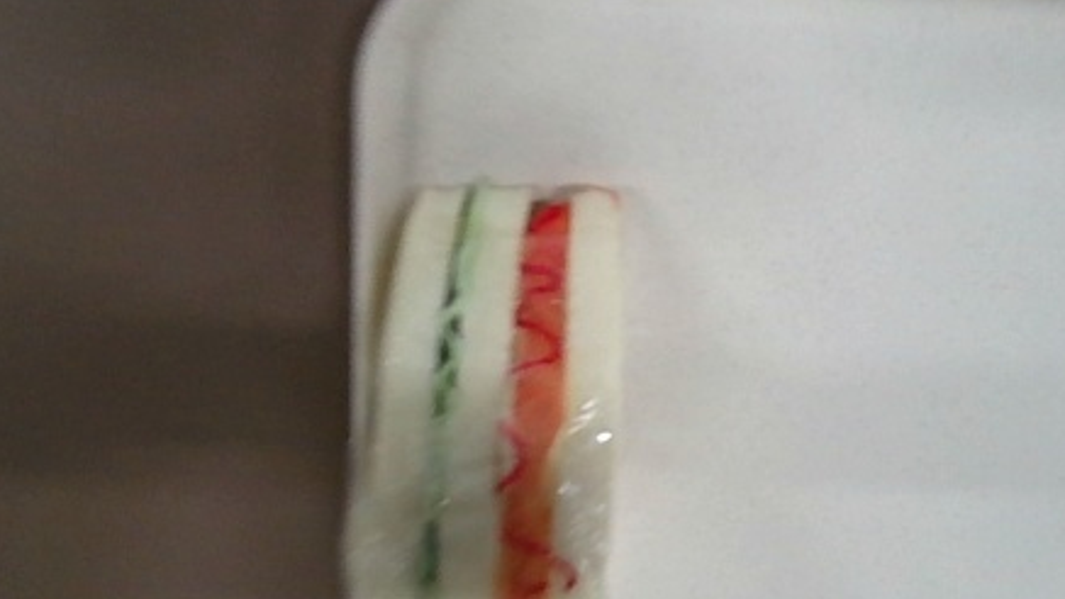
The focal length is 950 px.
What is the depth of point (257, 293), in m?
0.237
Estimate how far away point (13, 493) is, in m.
0.271
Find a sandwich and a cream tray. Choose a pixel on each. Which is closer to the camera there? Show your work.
Sandwich: pixel (491, 549), depth ≈ 18.6 cm
Cream tray: pixel (893, 354), depth ≈ 23.2 cm
Compare the depths: 18.6 < 23.2
Closer to the camera: sandwich
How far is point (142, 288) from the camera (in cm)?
23.8
